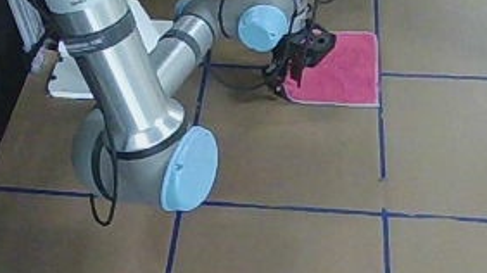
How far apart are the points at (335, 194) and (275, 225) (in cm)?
14.3
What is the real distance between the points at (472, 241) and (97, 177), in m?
0.704
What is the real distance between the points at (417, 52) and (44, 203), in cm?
91.5
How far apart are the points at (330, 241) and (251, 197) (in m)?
0.182
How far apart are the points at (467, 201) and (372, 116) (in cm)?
28.4
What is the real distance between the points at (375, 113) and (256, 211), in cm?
37.5
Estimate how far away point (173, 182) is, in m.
0.833
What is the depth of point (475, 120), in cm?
138.1
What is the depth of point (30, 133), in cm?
135.0
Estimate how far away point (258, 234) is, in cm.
120.8
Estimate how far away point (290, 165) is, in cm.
130.7
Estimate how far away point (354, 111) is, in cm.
139.5
